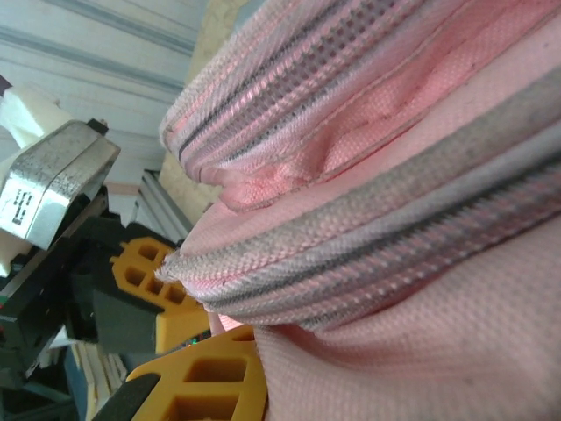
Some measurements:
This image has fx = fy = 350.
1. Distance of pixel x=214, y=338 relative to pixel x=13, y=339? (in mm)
About 126 mm, straight-line.
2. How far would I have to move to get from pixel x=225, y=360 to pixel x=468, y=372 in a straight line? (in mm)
That's roughly 45 mm.
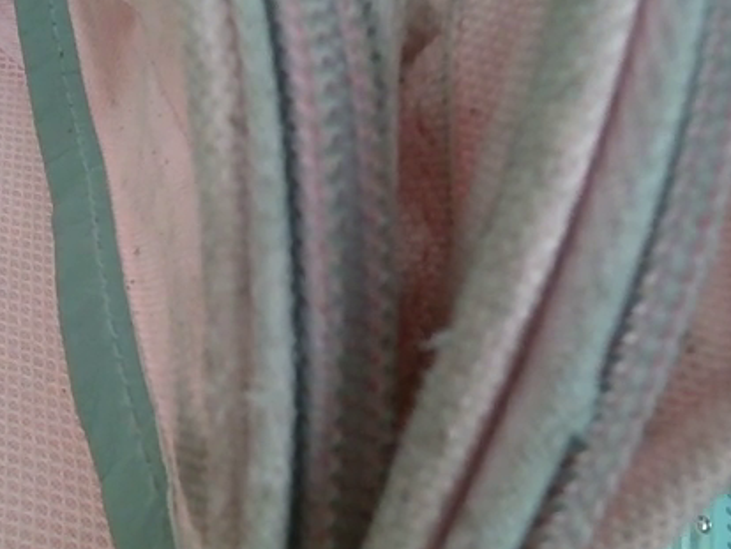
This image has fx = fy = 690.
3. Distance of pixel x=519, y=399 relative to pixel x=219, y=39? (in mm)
About 46 mm, straight-line.
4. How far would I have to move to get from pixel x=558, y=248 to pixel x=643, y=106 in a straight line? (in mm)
That's roughly 15 mm.
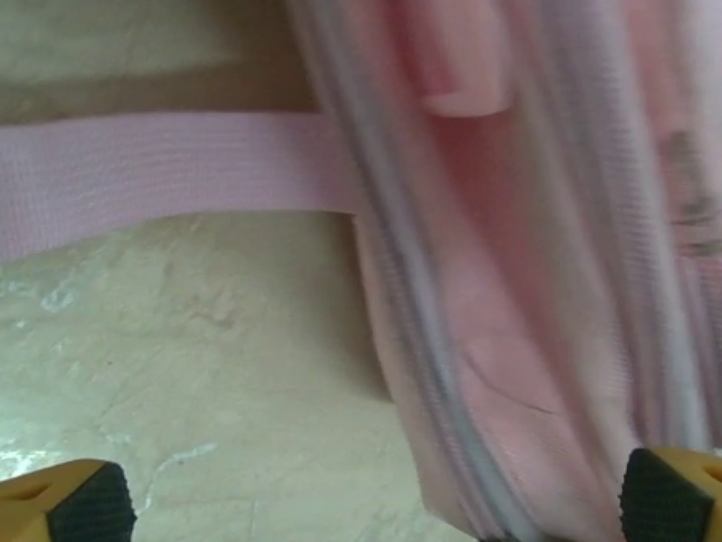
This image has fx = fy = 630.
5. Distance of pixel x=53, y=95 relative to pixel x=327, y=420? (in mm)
About 147 mm, straight-line.
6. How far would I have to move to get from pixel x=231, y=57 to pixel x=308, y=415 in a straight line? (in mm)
That's roughly 124 mm.
